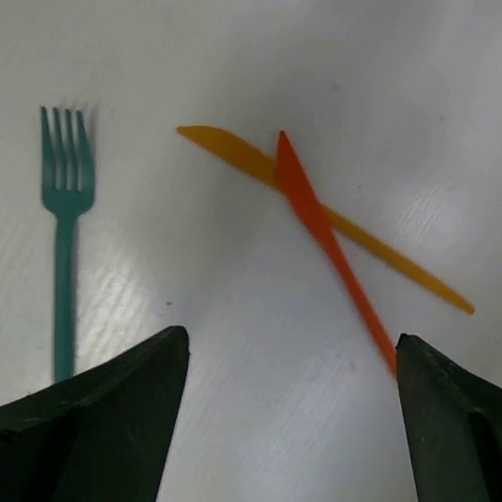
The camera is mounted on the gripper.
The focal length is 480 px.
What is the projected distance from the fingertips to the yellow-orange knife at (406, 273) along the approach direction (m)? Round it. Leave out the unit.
0.09

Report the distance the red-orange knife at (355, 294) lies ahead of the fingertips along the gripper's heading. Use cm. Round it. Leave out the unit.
8

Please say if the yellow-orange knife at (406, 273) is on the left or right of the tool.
right

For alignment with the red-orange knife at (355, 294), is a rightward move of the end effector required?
Yes

